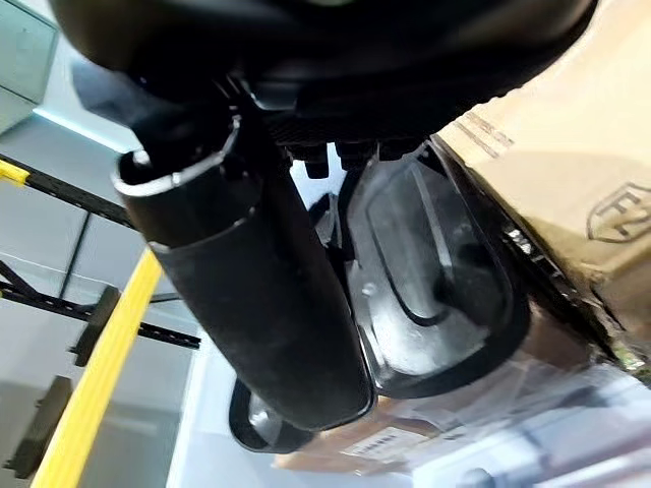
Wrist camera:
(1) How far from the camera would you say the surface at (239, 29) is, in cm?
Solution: 4.3 centimetres
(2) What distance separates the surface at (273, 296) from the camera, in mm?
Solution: 62 millimetres
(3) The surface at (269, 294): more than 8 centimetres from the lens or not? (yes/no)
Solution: No
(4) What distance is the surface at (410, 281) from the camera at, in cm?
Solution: 24.1 centimetres
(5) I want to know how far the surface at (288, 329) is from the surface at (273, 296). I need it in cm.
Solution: 0.9 centimetres
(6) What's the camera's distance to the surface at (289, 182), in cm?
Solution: 6.3 centimetres
